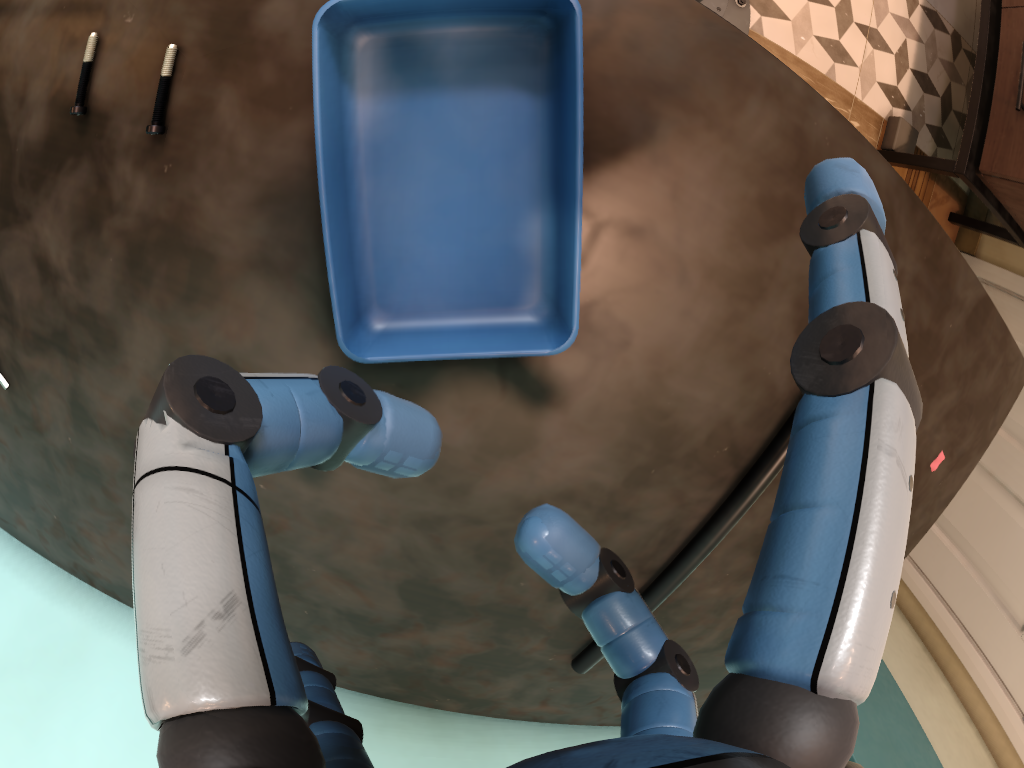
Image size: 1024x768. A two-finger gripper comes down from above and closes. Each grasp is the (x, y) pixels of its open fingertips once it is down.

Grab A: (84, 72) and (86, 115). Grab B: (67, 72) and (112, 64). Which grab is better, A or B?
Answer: B

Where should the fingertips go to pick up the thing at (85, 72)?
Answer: [[68, 81], [107, 80]]

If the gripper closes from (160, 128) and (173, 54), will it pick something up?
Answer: No

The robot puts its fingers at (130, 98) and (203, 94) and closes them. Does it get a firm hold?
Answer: Yes

